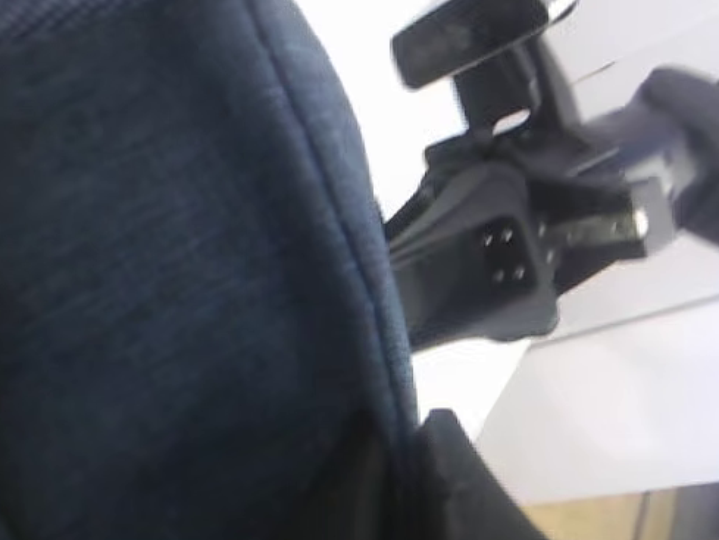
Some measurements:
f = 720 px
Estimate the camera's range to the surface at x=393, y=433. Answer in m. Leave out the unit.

0.100

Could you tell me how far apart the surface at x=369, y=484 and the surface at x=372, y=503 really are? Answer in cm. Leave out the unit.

0.4

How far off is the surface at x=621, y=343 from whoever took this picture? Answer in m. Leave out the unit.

1.074

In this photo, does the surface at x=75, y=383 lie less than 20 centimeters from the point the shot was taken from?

yes

